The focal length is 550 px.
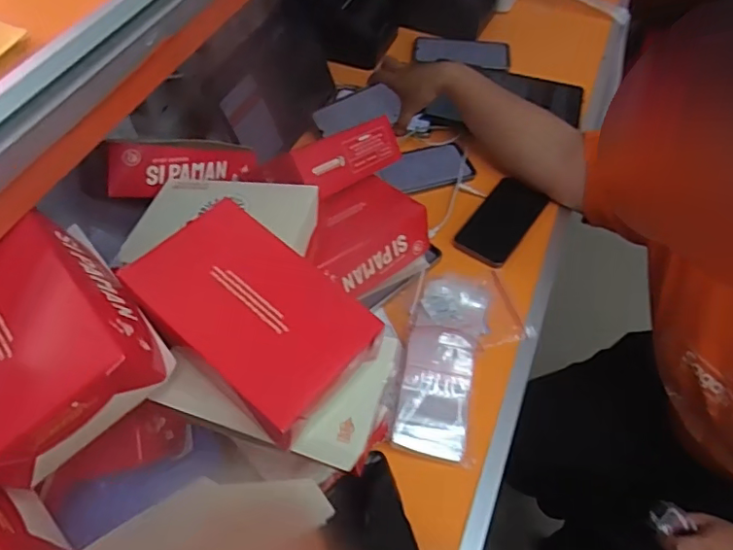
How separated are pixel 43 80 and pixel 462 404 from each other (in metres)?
0.462

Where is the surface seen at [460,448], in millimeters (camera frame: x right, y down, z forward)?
(94, 174, 546)

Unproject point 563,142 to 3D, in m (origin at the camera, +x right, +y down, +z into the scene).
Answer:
(0.258, -0.174, 0.716)

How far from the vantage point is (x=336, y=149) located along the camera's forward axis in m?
0.629

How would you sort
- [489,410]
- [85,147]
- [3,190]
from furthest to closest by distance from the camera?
[489,410] > [85,147] > [3,190]

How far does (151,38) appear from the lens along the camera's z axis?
1.455ft

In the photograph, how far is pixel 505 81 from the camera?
35.33 inches

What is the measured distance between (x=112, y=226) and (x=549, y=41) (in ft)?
2.585

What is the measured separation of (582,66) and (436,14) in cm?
27.3

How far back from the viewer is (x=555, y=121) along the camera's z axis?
0.715m

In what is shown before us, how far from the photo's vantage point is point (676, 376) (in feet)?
2.282

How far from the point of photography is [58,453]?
0.350 m

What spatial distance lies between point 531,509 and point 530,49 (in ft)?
3.499

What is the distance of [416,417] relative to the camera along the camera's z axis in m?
0.553

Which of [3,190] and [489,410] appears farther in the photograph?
[489,410]

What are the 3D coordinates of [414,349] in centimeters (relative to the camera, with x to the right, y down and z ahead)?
(5.2, 8.0, 58.6)

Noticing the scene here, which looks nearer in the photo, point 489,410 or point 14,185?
point 14,185

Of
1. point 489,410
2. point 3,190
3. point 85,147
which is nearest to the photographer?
point 3,190

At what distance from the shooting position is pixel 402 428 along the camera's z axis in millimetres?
547

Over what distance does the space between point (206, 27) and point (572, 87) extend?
0.605 m

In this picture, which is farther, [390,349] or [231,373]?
[390,349]

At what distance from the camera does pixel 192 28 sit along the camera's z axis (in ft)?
1.636

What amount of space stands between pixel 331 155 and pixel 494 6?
1.990 feet
